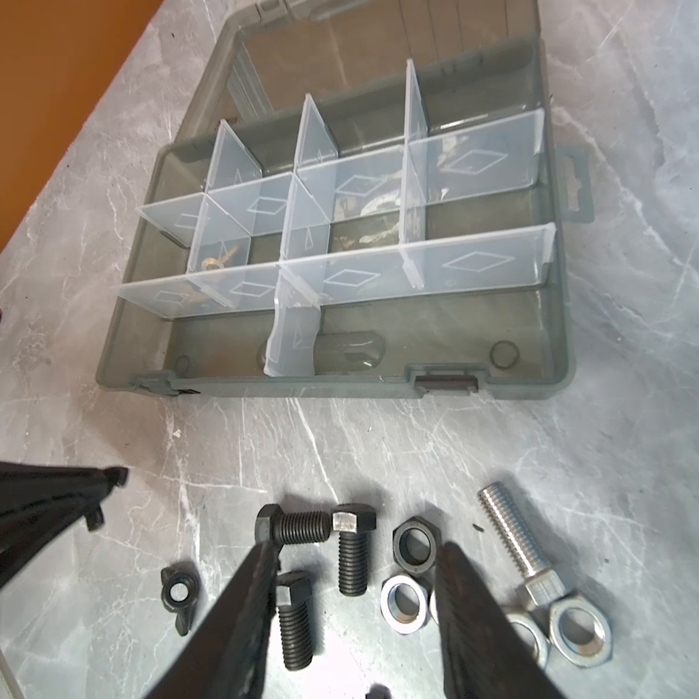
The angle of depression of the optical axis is 61 degrees.
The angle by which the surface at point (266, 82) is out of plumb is 89 degrees.
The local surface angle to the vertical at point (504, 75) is 6 degrees.
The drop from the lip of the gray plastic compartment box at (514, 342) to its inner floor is 46 millimeters.
